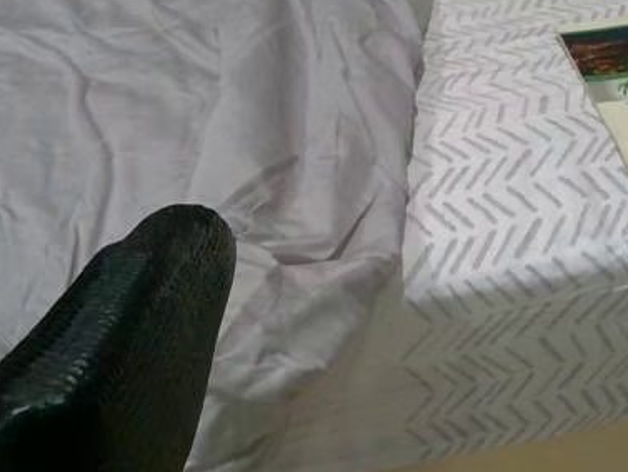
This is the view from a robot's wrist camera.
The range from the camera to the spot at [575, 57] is 43.8 cm.
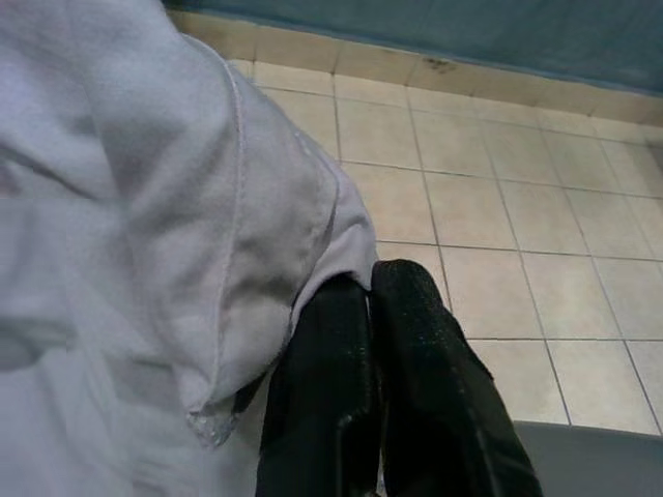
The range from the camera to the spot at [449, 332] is 6.6 cm.
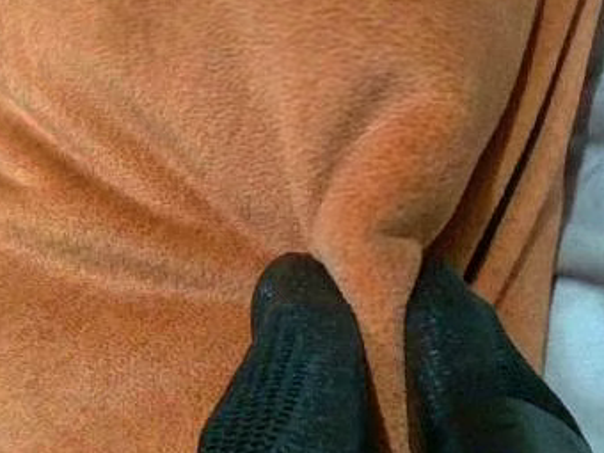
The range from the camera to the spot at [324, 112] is 8.5 cm.
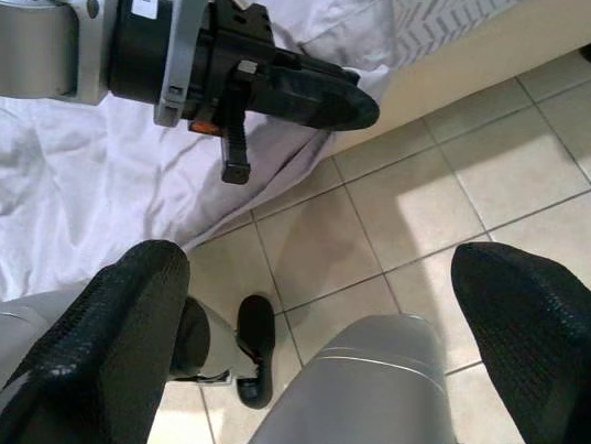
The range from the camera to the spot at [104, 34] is 19.5 cm.
